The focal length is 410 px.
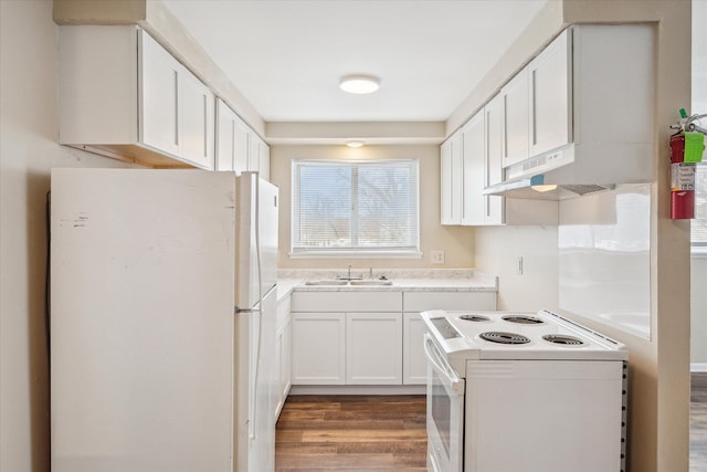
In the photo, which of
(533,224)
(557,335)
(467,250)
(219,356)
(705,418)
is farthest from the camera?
(467,250)

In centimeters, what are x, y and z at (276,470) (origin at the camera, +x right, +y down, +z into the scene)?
(-42, 128, 224)

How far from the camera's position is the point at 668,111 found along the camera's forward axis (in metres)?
1.53

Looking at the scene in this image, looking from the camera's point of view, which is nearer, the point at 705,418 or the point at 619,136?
the point at 619,136

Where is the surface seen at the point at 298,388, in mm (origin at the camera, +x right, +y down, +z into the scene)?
(-435, 1213, 3273)

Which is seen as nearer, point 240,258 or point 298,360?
point 240,258

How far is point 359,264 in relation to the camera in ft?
12.8

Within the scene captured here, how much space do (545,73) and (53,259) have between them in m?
2.07

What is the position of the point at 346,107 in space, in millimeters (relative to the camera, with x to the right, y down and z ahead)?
(-56, -993, 3189)

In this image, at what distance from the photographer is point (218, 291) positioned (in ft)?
4.73

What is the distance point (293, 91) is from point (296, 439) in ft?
7.46

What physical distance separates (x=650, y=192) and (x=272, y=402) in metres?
1.86

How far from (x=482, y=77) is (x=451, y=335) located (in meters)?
1.64

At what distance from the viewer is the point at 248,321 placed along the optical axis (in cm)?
147

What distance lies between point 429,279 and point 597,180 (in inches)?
92.5

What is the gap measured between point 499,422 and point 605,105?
1280 millimetres

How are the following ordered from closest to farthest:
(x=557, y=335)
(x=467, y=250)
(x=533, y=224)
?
(x=557, y=335)
(x=533, y=224)
(x=467, y=250)

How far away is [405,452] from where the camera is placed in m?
2.41

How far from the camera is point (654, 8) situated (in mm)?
1544

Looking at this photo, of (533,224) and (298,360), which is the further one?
(298,360)

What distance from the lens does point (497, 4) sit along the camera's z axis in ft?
5.79

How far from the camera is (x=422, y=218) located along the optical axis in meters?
3.92

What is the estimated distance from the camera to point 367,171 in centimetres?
397
